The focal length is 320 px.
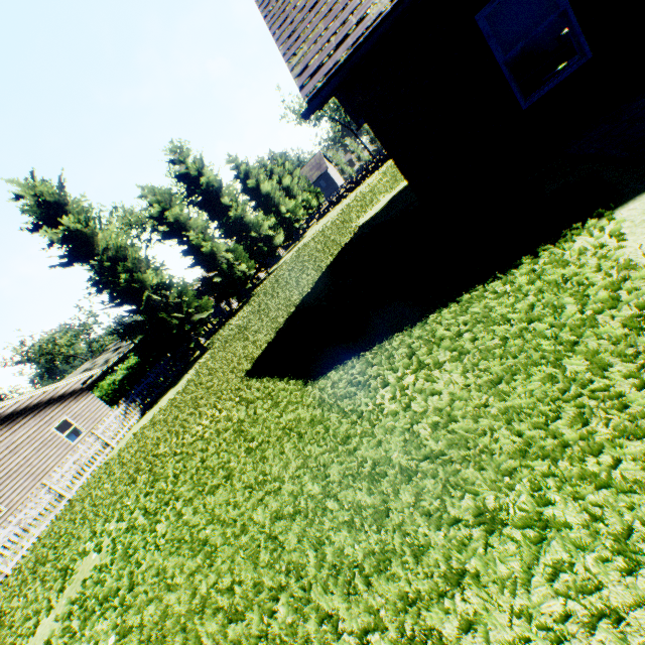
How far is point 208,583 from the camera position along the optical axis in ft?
10.8

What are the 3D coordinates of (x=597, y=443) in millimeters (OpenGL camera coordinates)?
(1613, -713, -1895)

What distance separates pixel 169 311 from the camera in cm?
1762

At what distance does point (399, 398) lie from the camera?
11.4 feet

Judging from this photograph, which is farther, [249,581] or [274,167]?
[274,167]

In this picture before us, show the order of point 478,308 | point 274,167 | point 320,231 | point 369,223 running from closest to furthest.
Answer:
point 478,308 → point 369,223 → point 320,231 → point 274,167

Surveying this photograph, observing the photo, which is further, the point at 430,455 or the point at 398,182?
the point at 398,182

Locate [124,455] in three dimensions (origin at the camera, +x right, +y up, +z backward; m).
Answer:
(-7.00, -4.68, -11.40)

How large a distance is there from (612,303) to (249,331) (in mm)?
11737

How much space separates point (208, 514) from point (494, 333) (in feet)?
14.0

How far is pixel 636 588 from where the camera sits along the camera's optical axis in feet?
4.54

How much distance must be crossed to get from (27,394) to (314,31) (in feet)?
75.7

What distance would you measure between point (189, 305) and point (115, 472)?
9111 mm

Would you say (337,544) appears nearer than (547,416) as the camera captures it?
No

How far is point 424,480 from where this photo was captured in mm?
2463

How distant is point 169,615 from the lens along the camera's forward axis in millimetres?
3324

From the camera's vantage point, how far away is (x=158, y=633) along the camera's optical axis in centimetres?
323

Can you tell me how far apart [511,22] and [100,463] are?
78.0 ft

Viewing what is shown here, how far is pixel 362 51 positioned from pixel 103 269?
58.6 ft

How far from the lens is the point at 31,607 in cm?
639

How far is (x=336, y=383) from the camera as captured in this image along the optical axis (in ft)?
15.0

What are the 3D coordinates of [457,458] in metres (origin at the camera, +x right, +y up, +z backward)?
(1.02, -1.03, -2.46)

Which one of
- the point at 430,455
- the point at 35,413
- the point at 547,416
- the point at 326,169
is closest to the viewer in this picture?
the point at 547,416
